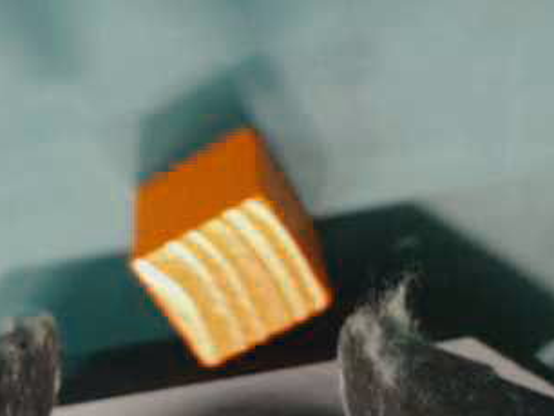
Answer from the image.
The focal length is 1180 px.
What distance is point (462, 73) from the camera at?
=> 0.220 m
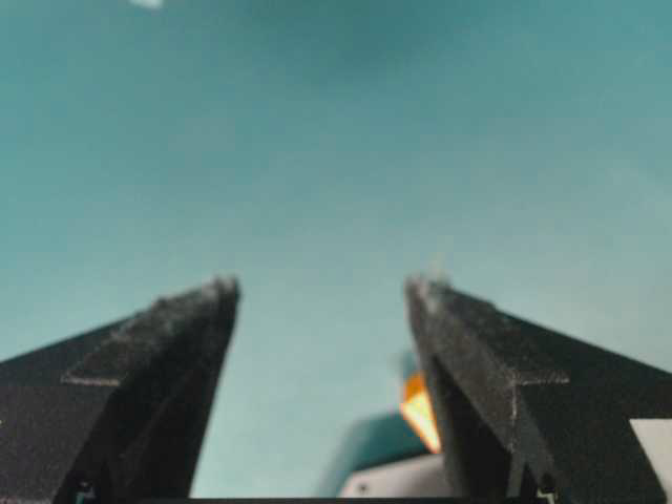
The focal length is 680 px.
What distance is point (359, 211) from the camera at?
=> 0.319 m
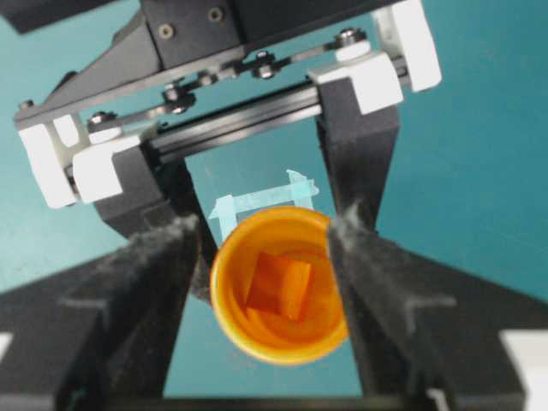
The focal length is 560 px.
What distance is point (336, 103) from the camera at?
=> 0.223 m
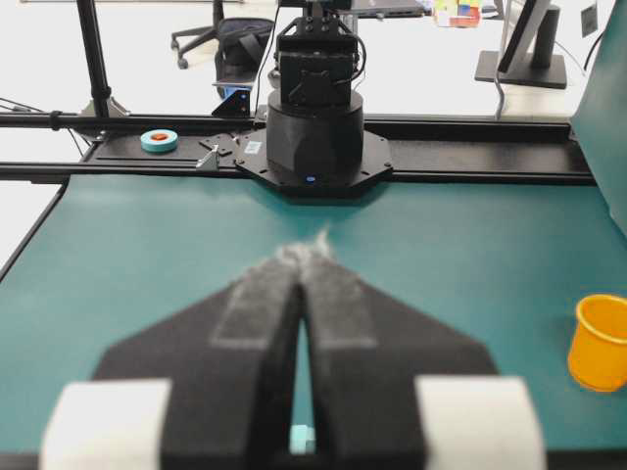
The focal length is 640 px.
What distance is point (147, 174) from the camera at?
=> 0.852 m
